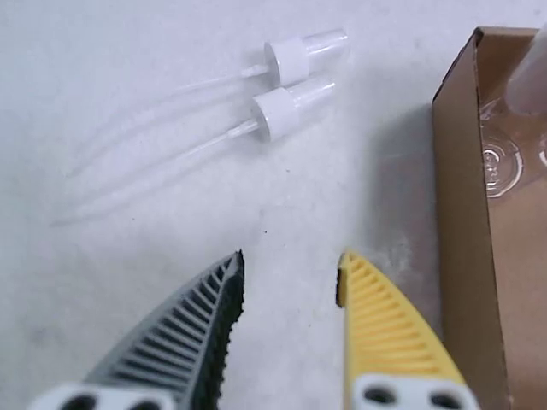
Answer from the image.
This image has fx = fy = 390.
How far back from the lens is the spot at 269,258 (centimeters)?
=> 18.7
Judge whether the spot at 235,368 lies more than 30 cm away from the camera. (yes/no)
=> no
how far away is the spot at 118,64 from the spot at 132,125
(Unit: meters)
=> 0.046
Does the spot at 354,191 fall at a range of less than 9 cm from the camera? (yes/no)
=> no
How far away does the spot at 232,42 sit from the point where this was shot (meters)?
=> 0.235
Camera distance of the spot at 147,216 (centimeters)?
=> 19.9
